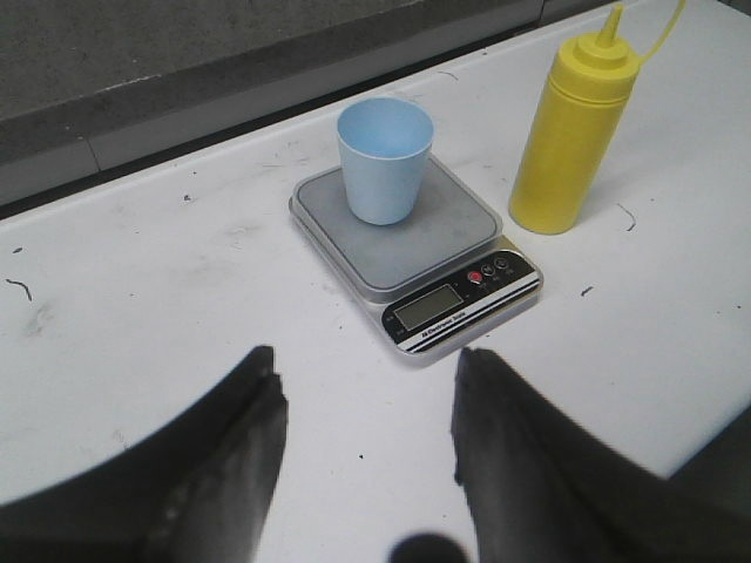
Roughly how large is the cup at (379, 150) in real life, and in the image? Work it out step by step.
Real size ≈ 9.9 cm
Opposite edges: (362, 220), (392, 99)
Size in pixels = sqrt((392 - 362)^2 + (220 - 99)^2) = 125 px
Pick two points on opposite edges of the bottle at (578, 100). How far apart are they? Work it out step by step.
Real size ≈ 6.1 cm
Opposite edges: (545, 84), (618, 120)
Size in pixels = sqrt((618 - 545)^2 + (120 - 84)^2) = 81 px
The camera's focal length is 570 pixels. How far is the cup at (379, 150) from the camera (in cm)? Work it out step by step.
Depth = focal length * real size / size in pixels = 570 * 9.9 / 125 = 45.1 cm
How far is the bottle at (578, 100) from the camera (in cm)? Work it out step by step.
Depth = focal length * real size / size in pixels = 570 * 6.1 / 81 = 42.9 cm
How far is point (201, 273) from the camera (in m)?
0.49
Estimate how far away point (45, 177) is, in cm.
52.7
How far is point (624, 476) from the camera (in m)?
0.07
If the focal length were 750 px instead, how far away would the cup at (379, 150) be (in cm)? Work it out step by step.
Depth = focal length * real size / size in pixels = 750 * 9.9 / 125 = 59.4 cm
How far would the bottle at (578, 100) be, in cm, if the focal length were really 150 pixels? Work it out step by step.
Depth = focal length * real size / size in pixels = 150 * 6.1 / 81 = 11.3 cm
